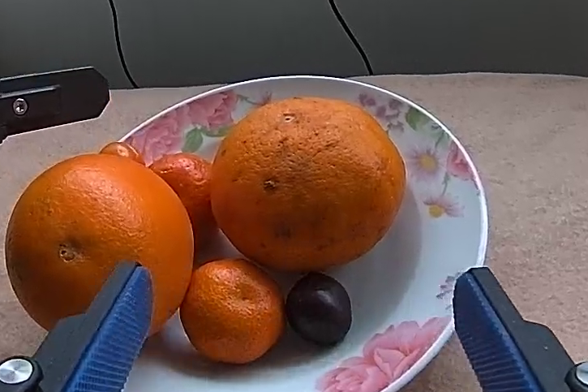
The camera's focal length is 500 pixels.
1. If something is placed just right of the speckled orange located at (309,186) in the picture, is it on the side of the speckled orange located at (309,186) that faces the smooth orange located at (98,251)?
No.
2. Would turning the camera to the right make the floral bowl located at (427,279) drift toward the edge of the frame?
No.
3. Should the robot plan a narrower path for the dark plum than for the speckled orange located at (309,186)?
Yes.
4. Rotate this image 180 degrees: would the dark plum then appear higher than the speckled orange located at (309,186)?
Yes.
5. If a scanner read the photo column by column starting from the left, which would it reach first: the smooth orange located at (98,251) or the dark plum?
The smooth orange.
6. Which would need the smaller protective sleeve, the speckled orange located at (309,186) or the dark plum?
The dark plum.
